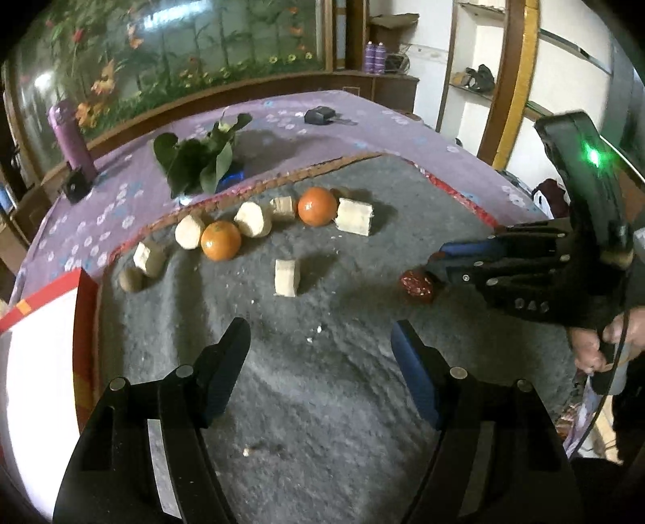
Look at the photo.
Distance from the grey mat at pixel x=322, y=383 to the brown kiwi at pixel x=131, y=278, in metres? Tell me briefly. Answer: Roughly 0.179 m in a straight line.
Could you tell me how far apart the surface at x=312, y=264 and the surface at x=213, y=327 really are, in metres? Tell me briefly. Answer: About 0.089 m.
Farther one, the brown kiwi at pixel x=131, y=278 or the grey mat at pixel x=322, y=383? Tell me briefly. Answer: Looks like the brown kiwi.
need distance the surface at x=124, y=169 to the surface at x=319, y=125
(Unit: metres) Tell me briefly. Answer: Close to 0.412 m.
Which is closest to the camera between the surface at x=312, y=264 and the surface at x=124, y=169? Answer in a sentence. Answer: The surface at x=312, y=264 is nearer.
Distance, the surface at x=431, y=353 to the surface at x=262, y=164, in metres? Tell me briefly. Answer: About 0.308 m, straight-line.
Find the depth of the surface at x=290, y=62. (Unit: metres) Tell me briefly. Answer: Somewhere near 1.053 m.
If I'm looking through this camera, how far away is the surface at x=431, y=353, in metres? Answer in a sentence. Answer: It's about 0.080 m away.
